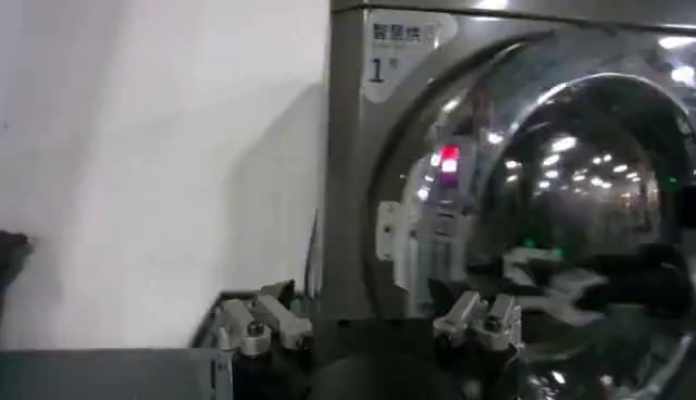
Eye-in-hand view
is the dryer at pixel [348, 163] nearer to camera compared to the spot at pixel [75, 149]
(Y/N)
Answer "n/a" if you can't see it.

Y

The spot at pixel [166, 301] from the spot at pixel [96, 30], distance? I need it in feet.

3.1 ft

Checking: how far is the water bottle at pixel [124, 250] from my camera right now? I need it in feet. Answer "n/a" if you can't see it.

n/a

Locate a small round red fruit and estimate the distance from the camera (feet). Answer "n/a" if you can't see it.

n/a

